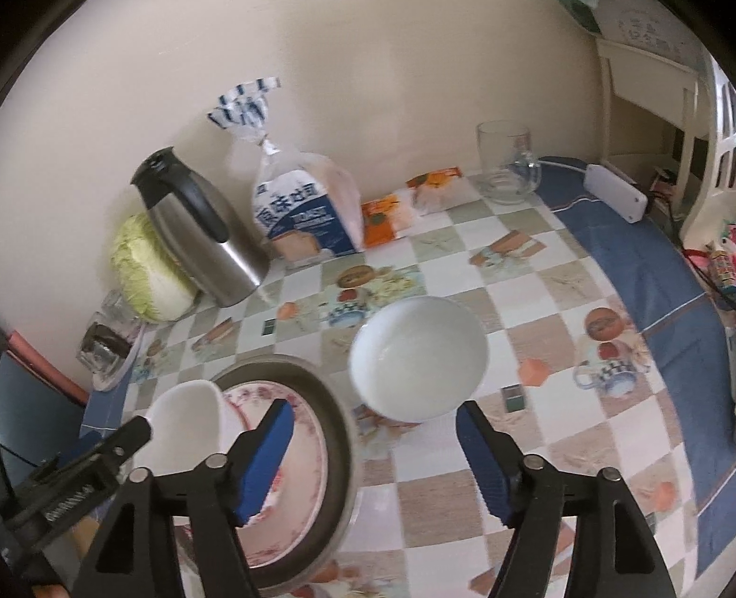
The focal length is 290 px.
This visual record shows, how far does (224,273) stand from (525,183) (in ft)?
1.531

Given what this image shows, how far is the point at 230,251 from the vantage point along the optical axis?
402mm

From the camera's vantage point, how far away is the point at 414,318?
26.3 cm

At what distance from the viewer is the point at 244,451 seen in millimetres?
75

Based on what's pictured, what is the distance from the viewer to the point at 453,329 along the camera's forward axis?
24.3cm

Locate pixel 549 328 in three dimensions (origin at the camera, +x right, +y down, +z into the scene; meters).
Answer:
(0.184, 0.027, 0.251)

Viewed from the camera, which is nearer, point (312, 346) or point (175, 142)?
point (312, 346)

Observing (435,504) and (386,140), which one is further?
(386,140)

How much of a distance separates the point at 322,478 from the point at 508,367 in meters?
0.190

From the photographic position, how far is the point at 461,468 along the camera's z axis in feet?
0.660

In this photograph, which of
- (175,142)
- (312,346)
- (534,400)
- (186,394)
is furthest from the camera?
(175,142)

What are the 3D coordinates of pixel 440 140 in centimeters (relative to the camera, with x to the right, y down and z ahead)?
(12.2, -27.9, 43.8)

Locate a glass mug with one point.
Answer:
(506, 157)

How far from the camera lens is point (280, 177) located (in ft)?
1.088

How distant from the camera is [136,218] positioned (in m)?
0.359

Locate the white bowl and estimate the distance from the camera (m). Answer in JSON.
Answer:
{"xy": [416, 359], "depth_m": 0.253}

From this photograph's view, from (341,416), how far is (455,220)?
0.317m

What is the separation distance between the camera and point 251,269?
43.9 cm

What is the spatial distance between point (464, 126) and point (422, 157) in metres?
0.097
